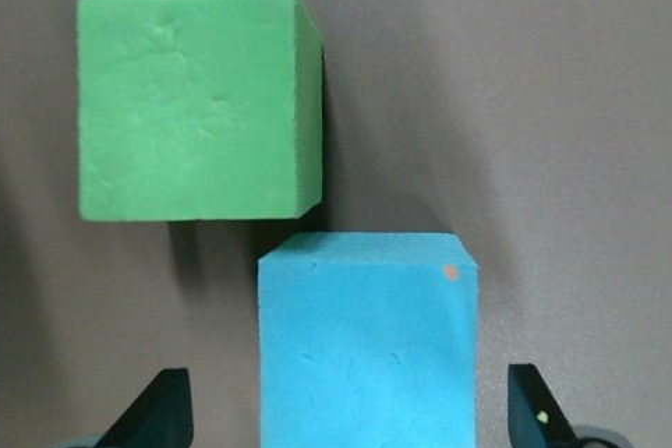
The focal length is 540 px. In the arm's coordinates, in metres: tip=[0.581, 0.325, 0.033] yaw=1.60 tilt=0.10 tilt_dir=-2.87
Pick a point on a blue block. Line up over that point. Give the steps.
Blue block: pixel (368, 359)
Going straight down, the gripper lands at: (351, 373)
Offset right in the image ≈ 0.006 m
Offset up in the image ≈ 0.012 m
Image right, in the arm's axes = (cos(yaw), sin(yaw)) = (cos(1.60), sin(1.60)) = (-0.029, 1.000)
Image up, in the arm's axes = (-sin(yaw), cos(yaw)) = (-1.000, -0.029)
Move = offset right × image right + offset up × image up = 0.006 × (-0.029, 1.000) + 0.012 × (-1.000, -0.029) = (-0.012, 0.006) m
New position = tip + move = (0.581, 0.325) + (-0.012, 0.006) = (0.569, 0.331) m
Distance to move = √((-0.012)² + 0.006²) = 0.013 m
Lined up before the move (within 0.02 m)? 0.013 < 0.02, so yes
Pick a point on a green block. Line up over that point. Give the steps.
Green block: pixel (198, 103)
Going straight down, the gripper lands at: (351, 373)
Offset right in the image ≈ -0.038 m
Offset up in the image ≈ 0.080 m
Image right, in the arm's axes = (cos(yaw), sin(yaw)) = (cos(1.60), sin(1.60)) = (-0.029, 1.000)
Image up, in the arm's axes = (-sin(yaw), cos(yaw)) = (-1.000, -0.029)
Move = offset right × image right + offset up × image up = -0.038 × (-0.029, 1.000) + 0.080 × (-1.000, -0.029) = (-0.079, -0.040) m
New position = tip + move = (0.581, 0.325) + (-0.079, -0.040) = (0.502, 0.285) m
Distance to move = √((-0.079)² + (-0.040)²) = 0.089 m
Lined up before the move (within 0.02 m)? 0.089 ≥ 0.02, so no
